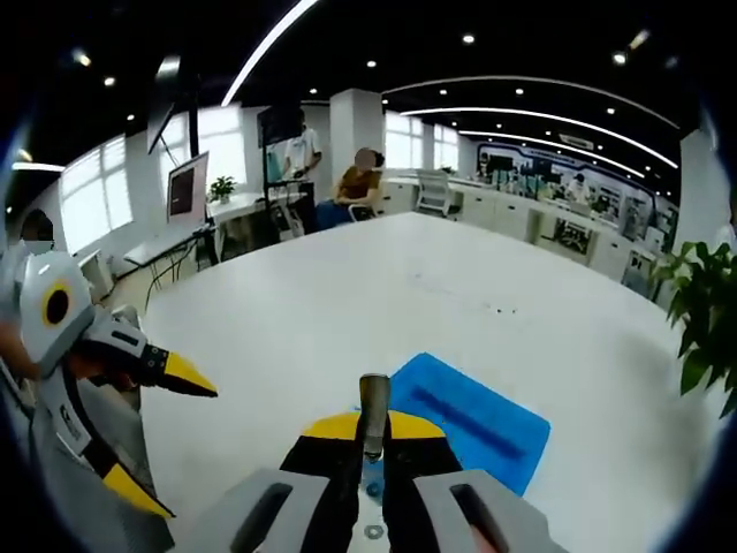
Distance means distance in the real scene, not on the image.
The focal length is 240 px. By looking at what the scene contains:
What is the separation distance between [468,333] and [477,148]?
621.5cm

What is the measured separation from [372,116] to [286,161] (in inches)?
79.38

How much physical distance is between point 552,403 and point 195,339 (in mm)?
562

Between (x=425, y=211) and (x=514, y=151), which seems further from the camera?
(x=514, y=151)

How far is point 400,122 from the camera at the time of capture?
394.5 centimetres

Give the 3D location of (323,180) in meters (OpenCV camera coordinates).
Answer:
(-0.870, -1.986, 3.971)

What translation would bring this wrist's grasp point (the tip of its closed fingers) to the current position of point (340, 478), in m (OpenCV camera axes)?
(-0.013, -0.008, -0.071)

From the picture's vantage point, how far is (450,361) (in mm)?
313

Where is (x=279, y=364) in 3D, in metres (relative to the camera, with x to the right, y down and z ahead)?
(-0.128, 0.101, 0.308)

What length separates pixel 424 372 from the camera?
256 mm

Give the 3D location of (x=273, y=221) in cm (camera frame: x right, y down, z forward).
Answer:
(-89.1, -63.2, 202.0)

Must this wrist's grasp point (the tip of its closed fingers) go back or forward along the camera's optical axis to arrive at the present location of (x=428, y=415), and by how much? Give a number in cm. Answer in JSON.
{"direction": "forward", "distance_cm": 11.3}

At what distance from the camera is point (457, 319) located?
39.5cm

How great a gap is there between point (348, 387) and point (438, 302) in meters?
0.24

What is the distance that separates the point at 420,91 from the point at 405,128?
3.369 ft

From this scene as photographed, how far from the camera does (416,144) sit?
433.1 centimetres

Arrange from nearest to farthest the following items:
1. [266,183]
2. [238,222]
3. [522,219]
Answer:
[266,183] → [522,219] → [238,222]

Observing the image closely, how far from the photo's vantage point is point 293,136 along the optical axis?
145.6 centimetres

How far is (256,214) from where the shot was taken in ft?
6.79

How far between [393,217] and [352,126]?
10.396ft

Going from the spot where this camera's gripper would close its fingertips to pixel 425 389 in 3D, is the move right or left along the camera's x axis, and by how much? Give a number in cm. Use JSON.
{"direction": "right", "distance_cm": 5.8}

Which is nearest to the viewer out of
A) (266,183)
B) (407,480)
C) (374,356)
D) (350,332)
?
(407,480)

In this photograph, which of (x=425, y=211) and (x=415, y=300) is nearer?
(x=415, y=300)

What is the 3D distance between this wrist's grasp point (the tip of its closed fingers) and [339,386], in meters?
0.17

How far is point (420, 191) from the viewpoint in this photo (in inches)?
103.20

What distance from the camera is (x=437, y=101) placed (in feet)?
10.88

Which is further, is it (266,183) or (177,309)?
(266,183)
